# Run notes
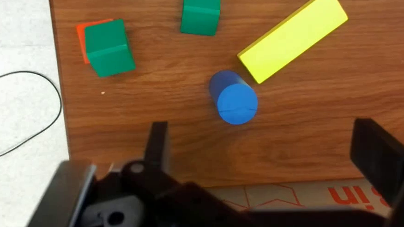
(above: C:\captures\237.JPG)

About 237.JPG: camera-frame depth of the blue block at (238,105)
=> Looks like 23.2 cm.
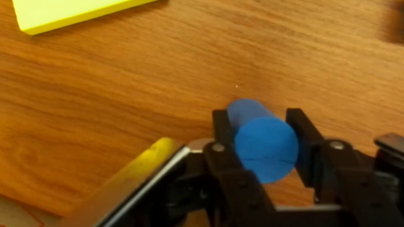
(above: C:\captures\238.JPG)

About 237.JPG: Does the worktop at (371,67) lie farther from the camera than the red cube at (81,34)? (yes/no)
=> Yes
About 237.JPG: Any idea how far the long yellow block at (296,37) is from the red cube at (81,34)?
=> 17.2 cm or so.
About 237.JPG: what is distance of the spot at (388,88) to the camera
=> It's roughly 31.5 cm from the lens.
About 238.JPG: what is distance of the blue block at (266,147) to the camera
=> 15.0 cm or so.
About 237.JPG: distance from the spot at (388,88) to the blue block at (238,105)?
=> Approximately 17.2 cm.
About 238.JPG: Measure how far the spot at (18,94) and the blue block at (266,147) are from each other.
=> About 17.1 cm apart.
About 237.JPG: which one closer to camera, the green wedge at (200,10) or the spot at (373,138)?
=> The spot at (373,138) is closer to the camera.
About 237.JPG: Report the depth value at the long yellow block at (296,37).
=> Close to 27.8 cm.
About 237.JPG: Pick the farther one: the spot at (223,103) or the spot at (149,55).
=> The spot at (149,55) is deeper.
